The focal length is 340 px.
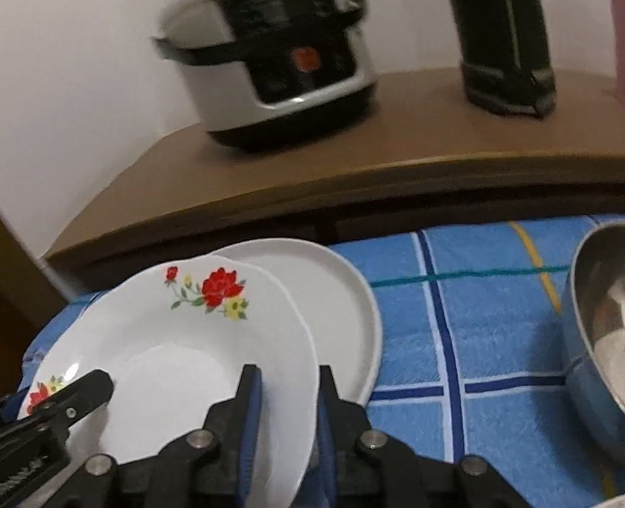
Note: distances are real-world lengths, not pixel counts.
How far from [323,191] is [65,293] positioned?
38.1cm

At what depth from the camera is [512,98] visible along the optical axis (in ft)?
0.860

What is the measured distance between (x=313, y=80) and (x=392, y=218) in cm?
14.6

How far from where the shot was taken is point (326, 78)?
28.2cm

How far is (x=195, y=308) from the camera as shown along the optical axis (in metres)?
0.161

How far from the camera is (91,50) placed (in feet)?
1.423

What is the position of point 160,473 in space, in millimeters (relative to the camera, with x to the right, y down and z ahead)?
(-32, 46, 54)

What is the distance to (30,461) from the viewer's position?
68 mm

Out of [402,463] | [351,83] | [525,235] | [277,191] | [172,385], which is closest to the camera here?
[402,463]

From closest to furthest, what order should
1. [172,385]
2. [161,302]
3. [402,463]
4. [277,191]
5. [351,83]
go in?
1. [402,463]
2. [172,385]
3. [161,302]
4. [277,191]
5. [351,83]

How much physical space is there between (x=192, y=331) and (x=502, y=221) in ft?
0.822

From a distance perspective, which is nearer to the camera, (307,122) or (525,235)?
(525,235)

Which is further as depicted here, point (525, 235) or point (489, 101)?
point (489, 101)

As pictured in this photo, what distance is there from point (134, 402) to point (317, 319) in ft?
0.385

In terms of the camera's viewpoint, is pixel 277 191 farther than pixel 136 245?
No

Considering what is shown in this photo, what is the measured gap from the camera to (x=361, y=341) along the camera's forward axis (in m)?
0.179

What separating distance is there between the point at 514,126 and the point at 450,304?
0.663ft

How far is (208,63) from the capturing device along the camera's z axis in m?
0.256

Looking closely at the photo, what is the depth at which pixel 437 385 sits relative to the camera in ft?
0.489

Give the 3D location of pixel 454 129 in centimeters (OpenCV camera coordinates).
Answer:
(13.1, -11.6, 27.1)

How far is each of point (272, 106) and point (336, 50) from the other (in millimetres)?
84

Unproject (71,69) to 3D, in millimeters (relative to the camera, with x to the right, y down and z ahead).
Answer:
(-394, -335, 393)

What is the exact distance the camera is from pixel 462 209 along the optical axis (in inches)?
10.01
